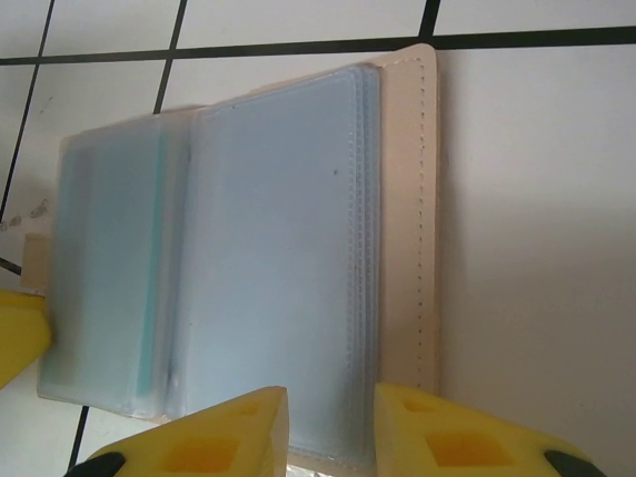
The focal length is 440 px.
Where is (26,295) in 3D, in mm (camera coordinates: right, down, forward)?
(-118, 23, 176)

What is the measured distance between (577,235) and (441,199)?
0.098ft

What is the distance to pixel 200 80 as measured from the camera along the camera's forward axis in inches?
6.12

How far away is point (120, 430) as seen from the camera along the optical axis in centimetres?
15.2

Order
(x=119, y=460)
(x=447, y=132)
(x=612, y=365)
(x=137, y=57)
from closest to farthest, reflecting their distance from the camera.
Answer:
(x=119, y=460) → (x=612, y=365) → (x=447, y=132) → (x=137, y=57)

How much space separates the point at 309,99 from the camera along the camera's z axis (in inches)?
4.76

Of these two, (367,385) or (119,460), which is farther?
(367,385)

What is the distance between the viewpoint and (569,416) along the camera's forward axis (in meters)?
0.086

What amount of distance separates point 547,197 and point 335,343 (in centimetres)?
5.9

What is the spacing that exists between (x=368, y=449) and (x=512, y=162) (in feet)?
0.241

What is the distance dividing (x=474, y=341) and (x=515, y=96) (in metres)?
0.057

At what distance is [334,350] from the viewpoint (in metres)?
0.108

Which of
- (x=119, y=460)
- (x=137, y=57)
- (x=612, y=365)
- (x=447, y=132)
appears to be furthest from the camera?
(x=137, y=57)

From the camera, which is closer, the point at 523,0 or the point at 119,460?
the point at 119,460

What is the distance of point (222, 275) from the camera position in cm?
12.8

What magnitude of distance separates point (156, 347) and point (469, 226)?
99 mm

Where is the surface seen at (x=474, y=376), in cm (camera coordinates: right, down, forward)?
(3.5, 3.1, 9.6)

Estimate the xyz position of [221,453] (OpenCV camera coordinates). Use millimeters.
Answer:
(-16, 35, 71)

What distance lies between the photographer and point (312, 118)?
120mm

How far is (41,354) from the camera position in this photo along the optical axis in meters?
0.159

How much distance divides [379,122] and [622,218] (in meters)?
0.057

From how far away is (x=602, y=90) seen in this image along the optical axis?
0.091 meters

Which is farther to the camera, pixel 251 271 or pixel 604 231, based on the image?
pixel 251 271
